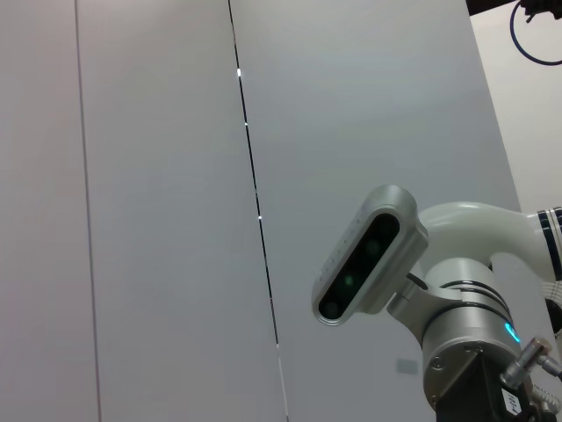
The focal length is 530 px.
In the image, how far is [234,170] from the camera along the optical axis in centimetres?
87.6

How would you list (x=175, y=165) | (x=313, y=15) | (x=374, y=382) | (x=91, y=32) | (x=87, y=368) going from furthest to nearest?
(x=313, y=15)
(x=374, y=382)
(x=175, y=165)
(x=91, y=32)
(x=87, y=368)

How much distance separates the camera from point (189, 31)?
32.81 inches

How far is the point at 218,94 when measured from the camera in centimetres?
87.8

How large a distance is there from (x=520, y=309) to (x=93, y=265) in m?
0.57

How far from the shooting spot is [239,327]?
77.7 cm

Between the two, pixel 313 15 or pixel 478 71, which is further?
pixel 313 15

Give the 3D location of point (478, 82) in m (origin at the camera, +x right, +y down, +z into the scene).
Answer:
(0.305, -0.197, 0.811)

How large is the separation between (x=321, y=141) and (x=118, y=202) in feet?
1.33

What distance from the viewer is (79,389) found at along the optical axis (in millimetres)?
485

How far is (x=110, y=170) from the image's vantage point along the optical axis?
58.9 cm

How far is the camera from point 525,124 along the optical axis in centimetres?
168.6

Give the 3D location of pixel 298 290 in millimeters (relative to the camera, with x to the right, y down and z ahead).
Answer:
(38, 127, 880)

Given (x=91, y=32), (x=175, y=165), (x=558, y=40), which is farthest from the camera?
(x=558, y=40)

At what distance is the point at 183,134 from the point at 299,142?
0.23m

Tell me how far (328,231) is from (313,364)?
21.3cm

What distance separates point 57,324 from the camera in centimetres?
47.8

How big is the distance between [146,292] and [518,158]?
57.78 inches

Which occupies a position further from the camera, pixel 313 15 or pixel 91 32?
pixel 313 15

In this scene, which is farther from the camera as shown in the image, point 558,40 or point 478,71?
point 558,40

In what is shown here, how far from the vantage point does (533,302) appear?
0.74 m

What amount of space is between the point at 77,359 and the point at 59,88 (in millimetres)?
267

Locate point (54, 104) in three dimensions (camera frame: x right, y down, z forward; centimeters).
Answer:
(-21.8, -10.8, 53.5)
